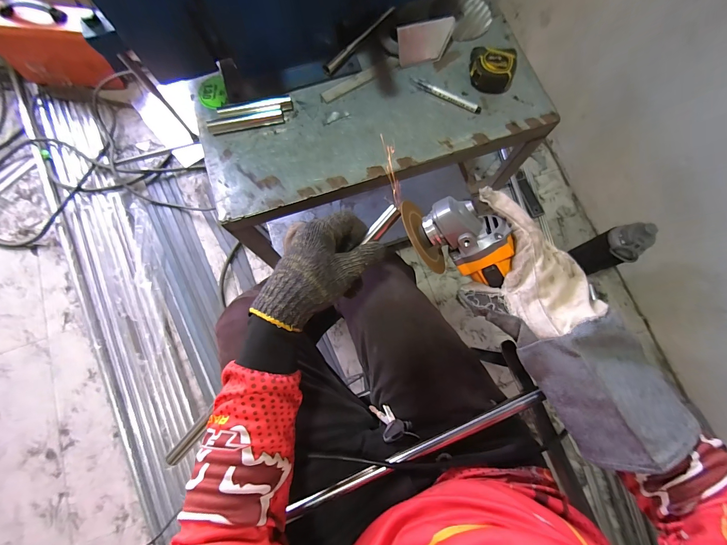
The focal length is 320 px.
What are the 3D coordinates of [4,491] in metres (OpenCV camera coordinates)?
(-1.043, 0.635, 0.920)

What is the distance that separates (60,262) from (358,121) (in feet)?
3.698

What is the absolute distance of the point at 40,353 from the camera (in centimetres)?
98.2

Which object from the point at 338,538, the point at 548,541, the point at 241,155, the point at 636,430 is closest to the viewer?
the point at 548,541

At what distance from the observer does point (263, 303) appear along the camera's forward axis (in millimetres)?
311

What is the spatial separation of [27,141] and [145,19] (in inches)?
44.19

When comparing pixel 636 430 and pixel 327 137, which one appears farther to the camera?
pixel 327 137

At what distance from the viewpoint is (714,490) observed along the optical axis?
10.84 inches

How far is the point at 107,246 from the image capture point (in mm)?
1030

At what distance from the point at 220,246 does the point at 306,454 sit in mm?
858

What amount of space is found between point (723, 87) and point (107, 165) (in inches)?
65.60

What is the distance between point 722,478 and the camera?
28.0 cm

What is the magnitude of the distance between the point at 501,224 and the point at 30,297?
4.586 ft

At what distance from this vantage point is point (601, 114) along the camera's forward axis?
3.034 feet

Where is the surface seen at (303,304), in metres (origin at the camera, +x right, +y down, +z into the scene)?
(-0.060, 0.032, 0.317)

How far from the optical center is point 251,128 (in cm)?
55.1

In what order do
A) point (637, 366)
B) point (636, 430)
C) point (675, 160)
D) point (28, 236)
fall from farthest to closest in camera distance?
point (28, 236) > point (675, 160) > point (637, 366) > point (636, 430)

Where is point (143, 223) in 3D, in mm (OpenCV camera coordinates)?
(-737, -165, 1060)

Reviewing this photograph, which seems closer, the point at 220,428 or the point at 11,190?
the point at 220,428

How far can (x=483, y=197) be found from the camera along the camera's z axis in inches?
14.61

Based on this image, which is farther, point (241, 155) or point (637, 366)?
point (241, 155)

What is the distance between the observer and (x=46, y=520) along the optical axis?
34.67 inches

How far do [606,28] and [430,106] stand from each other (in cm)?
67.3
